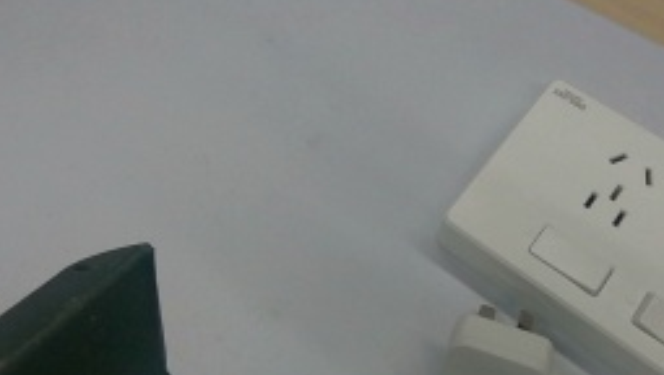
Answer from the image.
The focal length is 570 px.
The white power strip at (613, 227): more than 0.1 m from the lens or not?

yep

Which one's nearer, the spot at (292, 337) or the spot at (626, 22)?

the spot at (292, 337)

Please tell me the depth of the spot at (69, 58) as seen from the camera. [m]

~0.301 m

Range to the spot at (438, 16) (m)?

~0.294 m

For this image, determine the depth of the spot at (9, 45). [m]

~0.308 m

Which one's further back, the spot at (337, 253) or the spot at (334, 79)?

the spot at (334, 79)

